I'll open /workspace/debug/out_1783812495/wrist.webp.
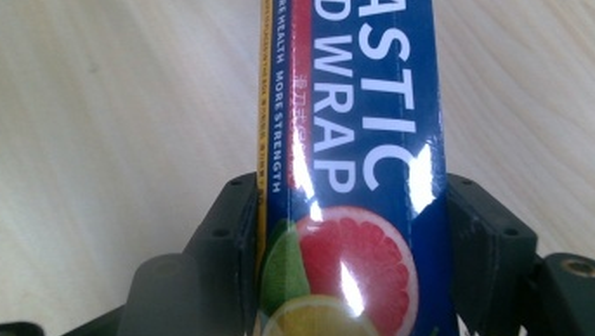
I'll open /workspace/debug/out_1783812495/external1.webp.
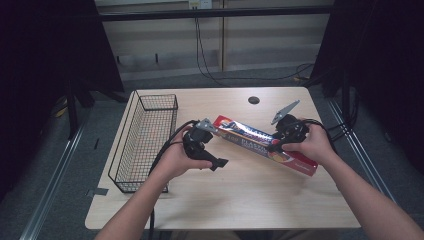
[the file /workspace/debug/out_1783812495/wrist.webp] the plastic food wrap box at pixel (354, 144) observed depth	83 millimeters
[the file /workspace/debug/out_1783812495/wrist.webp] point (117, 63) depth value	220 millimeters
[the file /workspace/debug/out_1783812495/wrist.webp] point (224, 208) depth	81 millimeters
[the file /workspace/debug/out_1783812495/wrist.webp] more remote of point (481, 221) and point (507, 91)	Point (507, 91)
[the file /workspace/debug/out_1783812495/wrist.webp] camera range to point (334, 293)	73 millimeters
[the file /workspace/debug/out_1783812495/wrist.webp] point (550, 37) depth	212 millimeters
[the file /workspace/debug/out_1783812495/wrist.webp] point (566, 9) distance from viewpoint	216 millimeters
